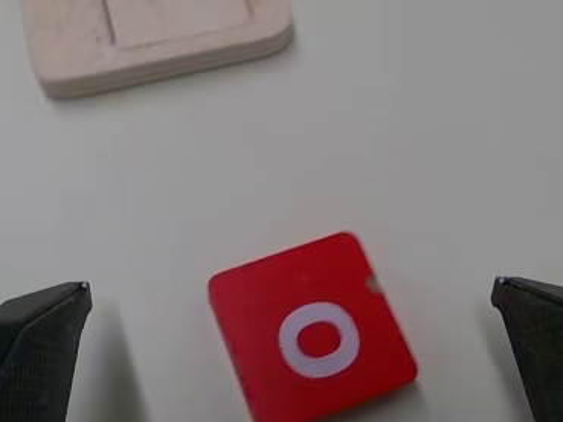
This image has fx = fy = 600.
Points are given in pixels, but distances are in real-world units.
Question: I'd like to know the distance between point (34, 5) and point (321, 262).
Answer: Around 9.0 cm.

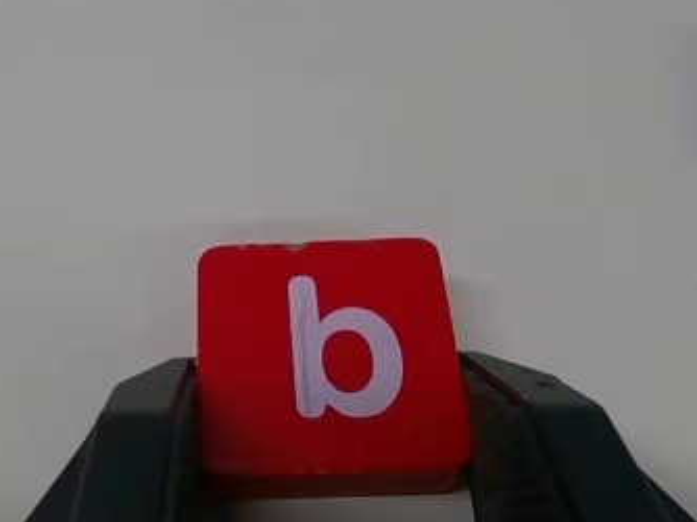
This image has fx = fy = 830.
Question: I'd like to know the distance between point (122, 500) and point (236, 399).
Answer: Around 2.6 cm.

